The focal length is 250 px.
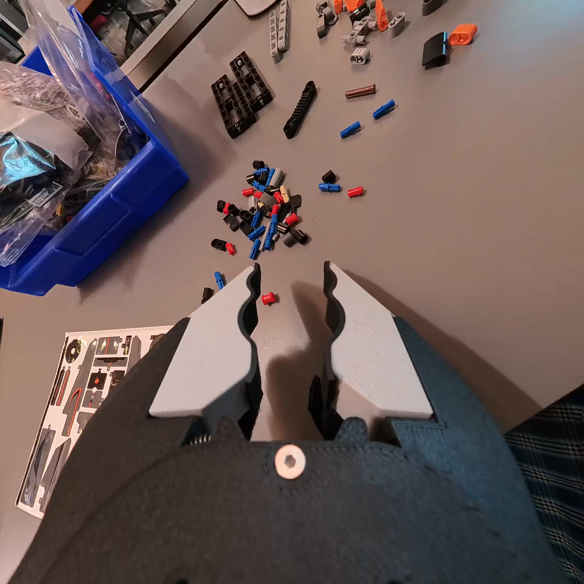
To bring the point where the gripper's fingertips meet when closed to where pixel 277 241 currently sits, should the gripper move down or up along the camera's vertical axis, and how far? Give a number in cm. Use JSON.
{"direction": "up", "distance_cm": 2.3}

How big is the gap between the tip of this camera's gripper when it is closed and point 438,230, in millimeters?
88

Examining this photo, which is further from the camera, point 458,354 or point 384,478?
point 458,354

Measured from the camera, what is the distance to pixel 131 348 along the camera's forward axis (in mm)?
217

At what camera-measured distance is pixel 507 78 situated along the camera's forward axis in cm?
15.4

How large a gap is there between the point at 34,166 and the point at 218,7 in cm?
39.8

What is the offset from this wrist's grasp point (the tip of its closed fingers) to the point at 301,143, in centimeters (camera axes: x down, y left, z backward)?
(-11.3, -0.8, -6.0)

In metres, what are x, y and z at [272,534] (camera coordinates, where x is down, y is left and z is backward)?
(0.040, 0.003, -0.040)

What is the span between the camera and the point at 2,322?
1.112 ft

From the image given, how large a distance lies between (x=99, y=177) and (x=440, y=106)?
32.0cm

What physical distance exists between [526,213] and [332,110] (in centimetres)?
16.5

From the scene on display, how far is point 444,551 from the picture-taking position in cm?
3.9

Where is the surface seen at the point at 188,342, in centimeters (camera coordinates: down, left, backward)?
(1.7, 3.5, -8.2)

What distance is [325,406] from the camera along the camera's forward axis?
0.135 metres

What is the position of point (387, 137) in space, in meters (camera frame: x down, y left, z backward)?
(-0.112, -0.069, -0.177)

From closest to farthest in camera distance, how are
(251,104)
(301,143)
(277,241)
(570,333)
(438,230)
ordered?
(570,333), (438,230), (277,241), (301,143), (251,104)

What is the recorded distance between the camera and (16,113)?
8.48 inches

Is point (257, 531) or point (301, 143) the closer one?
point (257, 531)

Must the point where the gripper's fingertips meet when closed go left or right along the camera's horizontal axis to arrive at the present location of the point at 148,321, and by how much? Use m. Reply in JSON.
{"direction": "left", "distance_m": 0.128}

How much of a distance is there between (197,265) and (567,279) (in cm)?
23.5

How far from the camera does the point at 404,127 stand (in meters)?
0.174

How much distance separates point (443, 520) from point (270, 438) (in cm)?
11.9

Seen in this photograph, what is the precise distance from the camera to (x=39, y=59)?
0.320 metres

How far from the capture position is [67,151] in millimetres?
235

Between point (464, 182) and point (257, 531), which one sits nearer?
point (257, 531)

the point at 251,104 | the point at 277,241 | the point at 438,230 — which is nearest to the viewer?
the point at 438,230

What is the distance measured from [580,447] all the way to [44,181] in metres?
0.398
